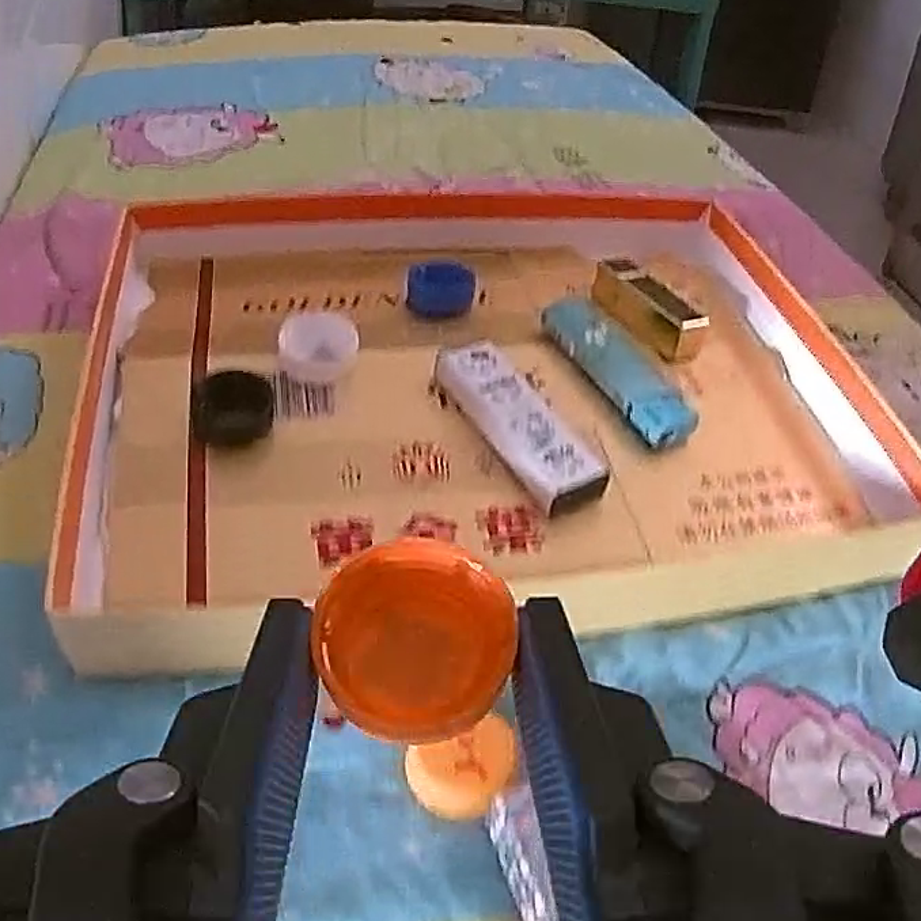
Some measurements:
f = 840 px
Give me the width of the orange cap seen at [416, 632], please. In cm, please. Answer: 3.0 centimetres
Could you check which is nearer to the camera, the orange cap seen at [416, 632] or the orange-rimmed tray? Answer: the orange cap
